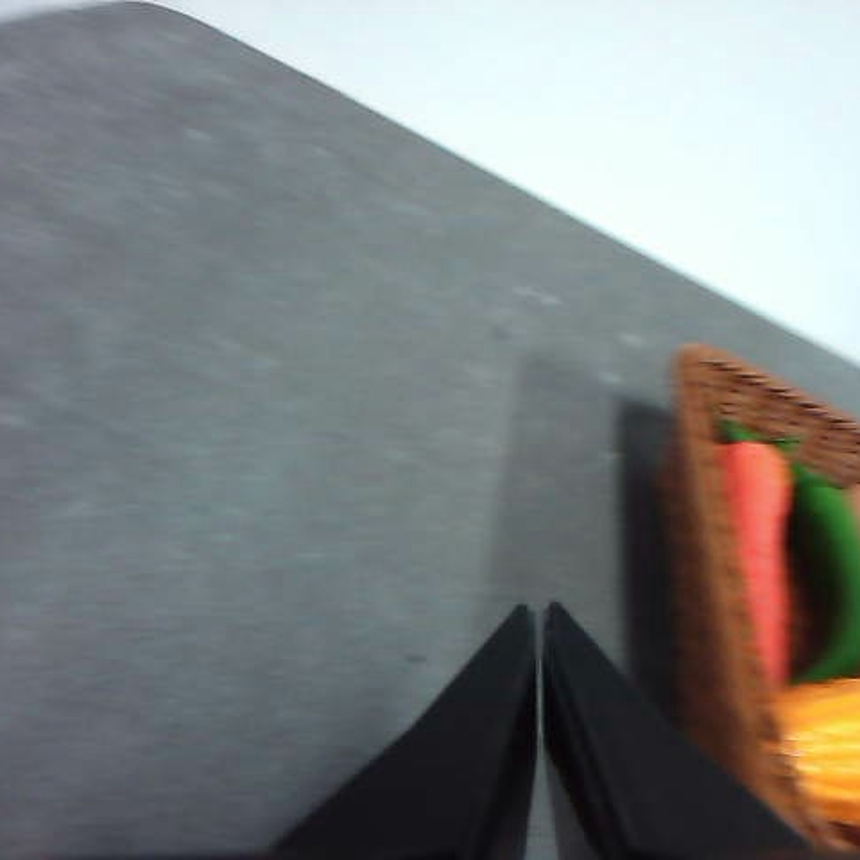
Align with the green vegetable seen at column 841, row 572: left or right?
Right.
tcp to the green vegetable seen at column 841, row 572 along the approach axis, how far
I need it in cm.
Around 22.5 cm to go.
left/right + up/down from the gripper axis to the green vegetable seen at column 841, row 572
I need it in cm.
The alignment correction needed for the green vegetable seen at column 841, row 572 in the gripper frame is 13.8 cm to the right and 12.2 cm down.
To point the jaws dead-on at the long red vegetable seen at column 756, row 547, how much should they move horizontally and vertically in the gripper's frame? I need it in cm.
You'd move 9.1 cm to the right and 9.6 cm down.
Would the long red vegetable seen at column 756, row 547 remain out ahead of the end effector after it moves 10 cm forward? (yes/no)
yes
